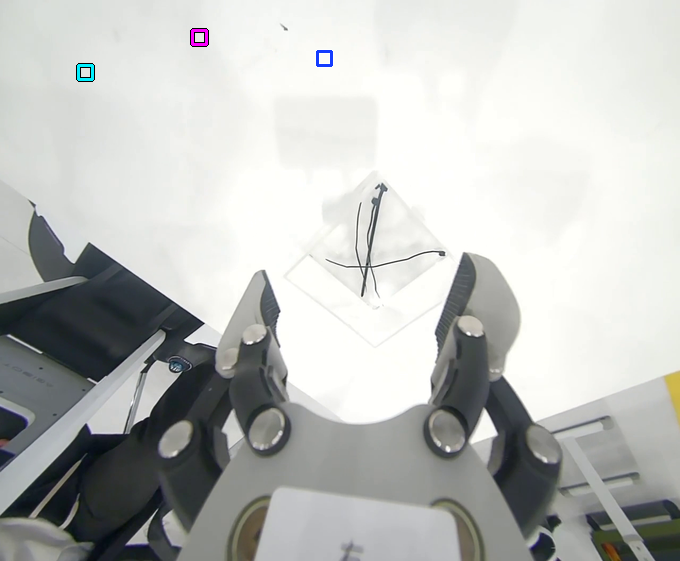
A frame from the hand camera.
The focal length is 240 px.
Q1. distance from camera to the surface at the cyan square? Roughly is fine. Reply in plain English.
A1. It's 15 centimeters away.

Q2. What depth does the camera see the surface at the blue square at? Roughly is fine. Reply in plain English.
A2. Looks like 14 centimeters.

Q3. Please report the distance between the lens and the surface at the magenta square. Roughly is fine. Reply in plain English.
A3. 14 centimeters.

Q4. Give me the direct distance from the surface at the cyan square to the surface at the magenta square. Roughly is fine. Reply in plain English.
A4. It comes to 8 centimeters.

